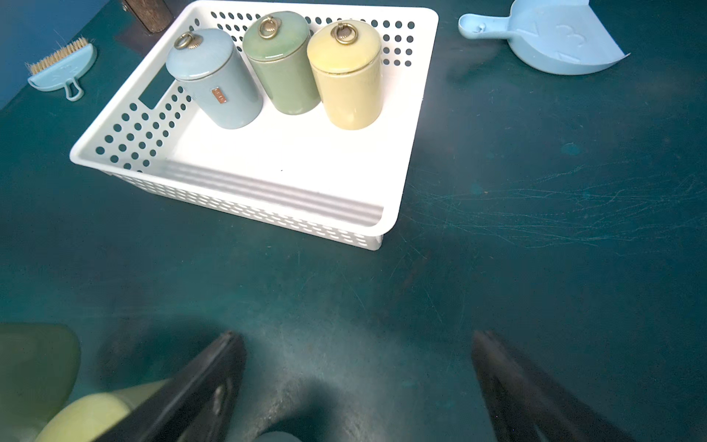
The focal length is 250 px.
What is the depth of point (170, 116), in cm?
33.6
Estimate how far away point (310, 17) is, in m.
0.32
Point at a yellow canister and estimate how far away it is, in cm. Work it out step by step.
Location: (344, 45)
Opposite edges: (314, 75), (381, 74)
Size in the image = sqrt((381 - 314)^2 + (75 - 74)^2) = 67 px
Actual size: about 7.6 cm
Depth = focal length * actual size / size in the image = 250 * 7.6 / 67 = 28.4 cm
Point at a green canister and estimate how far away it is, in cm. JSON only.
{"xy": [276, 39], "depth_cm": 28.0}
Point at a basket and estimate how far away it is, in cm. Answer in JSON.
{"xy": [317, 181], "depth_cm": 30.8}
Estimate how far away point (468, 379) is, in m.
0.21
